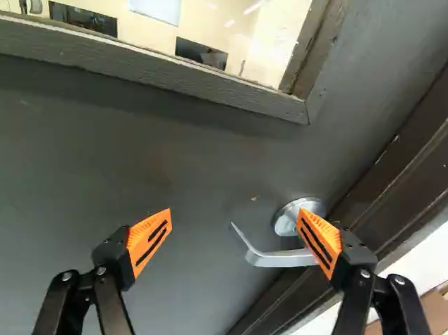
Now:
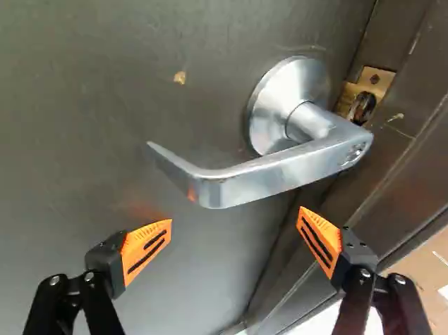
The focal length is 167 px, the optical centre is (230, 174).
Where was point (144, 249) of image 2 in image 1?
moved
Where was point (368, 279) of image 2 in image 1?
on the gripper
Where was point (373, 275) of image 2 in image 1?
on the gripper
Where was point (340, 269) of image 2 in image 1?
on the gripper
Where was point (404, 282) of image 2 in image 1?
on the gripper
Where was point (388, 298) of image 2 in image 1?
on the gripper
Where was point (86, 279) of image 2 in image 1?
on the gripper
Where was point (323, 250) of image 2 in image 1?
on the gripper
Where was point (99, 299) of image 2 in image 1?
on the gripper
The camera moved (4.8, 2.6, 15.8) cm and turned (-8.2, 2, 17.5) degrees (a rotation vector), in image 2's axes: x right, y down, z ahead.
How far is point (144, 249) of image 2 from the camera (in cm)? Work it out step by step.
Same point in image 1: it moved, so can't triangulate
Estimated depth ≈ 13.7 cm
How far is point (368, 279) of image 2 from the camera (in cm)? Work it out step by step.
Same point in image 1: it moves with the camera, so can't triangulate
Estimated depth ≈ 9.8 cm
